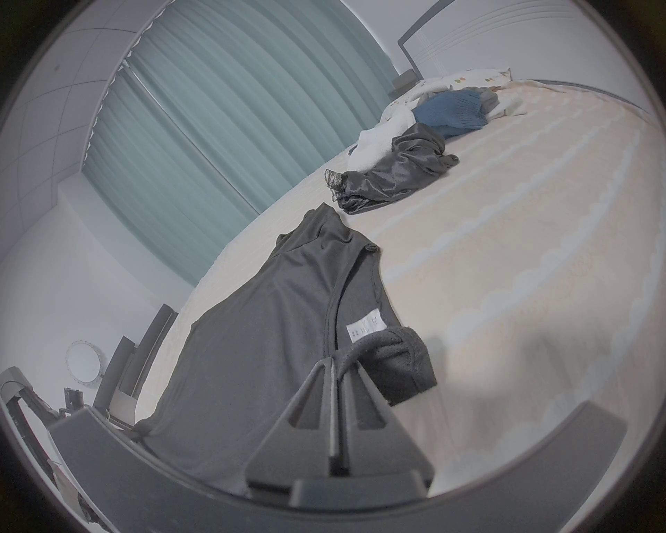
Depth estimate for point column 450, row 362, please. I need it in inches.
3.6 in
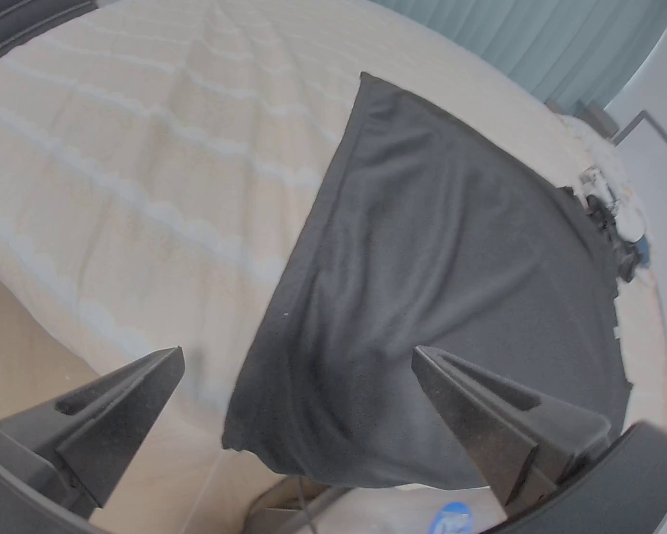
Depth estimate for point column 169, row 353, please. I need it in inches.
3.2 in
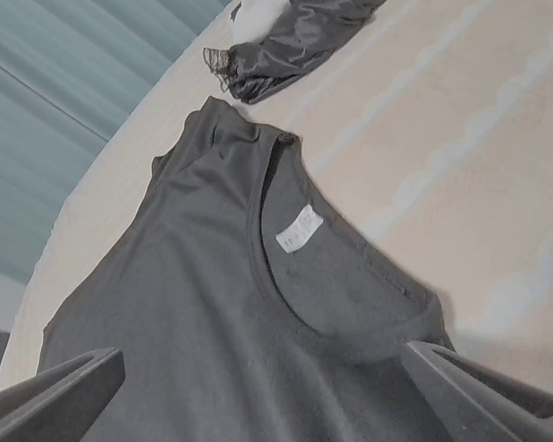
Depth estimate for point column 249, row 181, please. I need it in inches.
10.4 in
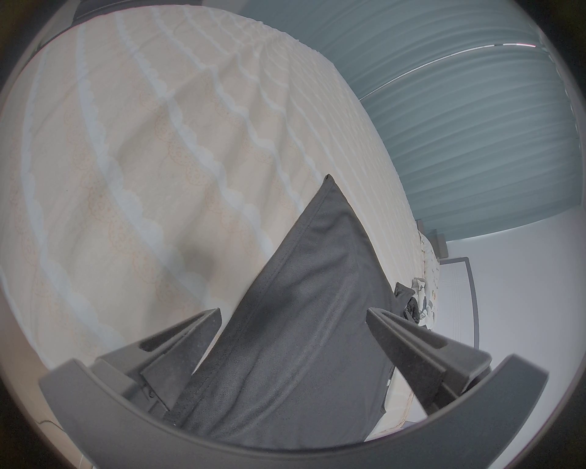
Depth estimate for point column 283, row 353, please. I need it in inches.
5.4 in
